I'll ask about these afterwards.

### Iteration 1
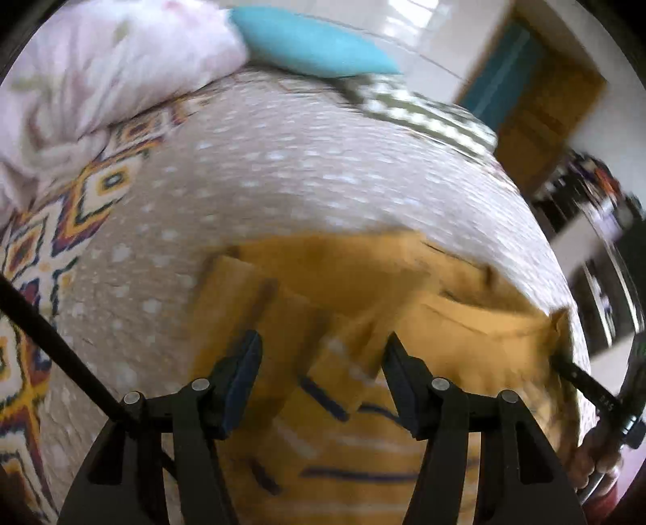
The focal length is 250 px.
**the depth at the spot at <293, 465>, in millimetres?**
around 101 millimeters

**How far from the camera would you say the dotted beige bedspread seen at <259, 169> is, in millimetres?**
around 255 millimeters


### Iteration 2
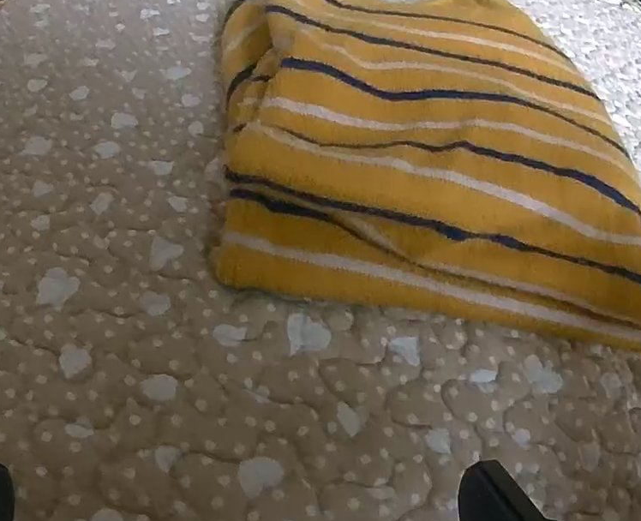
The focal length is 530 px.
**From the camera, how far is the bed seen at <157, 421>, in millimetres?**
around 155 millimeters

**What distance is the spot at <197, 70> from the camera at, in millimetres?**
around 307 millimeters

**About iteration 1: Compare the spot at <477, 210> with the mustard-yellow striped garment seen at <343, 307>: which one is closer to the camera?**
the mustard-yellow striped garment seen at <343, 307>

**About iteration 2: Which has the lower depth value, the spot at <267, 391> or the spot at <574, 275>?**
the spot at <267, 391>

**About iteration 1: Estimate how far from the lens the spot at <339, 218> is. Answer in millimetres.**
around 249 millimeters

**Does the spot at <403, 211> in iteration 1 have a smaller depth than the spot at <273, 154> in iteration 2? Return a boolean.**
false

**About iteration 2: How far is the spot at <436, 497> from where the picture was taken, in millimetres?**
around 158 millimeters

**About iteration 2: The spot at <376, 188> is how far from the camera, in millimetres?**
around 181 millimeters

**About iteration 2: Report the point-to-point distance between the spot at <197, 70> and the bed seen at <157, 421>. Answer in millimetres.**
around 229 millimeters

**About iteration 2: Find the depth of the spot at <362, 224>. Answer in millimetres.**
around 200 millimeters

